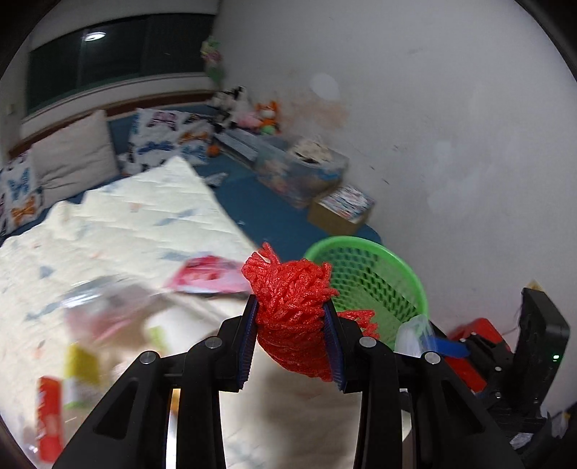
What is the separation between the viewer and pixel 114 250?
292 millimetres

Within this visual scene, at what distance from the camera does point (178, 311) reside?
19.6cm

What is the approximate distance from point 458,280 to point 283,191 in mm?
935

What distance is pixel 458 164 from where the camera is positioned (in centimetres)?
64.4

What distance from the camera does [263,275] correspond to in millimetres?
133

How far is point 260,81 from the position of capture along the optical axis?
126.4cm

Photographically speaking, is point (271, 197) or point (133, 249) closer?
point (133, 249)

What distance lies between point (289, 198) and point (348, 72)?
0.729 metres

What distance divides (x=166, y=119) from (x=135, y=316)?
147.7 centimetres

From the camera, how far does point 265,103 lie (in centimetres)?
129.9

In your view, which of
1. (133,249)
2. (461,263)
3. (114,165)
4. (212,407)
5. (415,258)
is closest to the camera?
(212,407)

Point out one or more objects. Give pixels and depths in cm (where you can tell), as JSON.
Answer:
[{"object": "cream quilt", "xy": [126, 223], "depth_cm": 34.4}, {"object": "green mesh basket", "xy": [375, 285]}, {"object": "red foam net", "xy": [291, 307]}, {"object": "pink wrapper", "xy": [208, 275], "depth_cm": 25.4}]

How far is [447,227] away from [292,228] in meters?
0.682

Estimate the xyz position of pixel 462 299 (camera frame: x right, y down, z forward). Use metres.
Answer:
(0.816, 0.249, 0.779)

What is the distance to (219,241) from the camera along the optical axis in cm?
35.6

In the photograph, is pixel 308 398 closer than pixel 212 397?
No

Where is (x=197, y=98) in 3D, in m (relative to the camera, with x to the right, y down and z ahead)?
(-0.767, -1.260, 1.480)

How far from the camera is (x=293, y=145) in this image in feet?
3.635
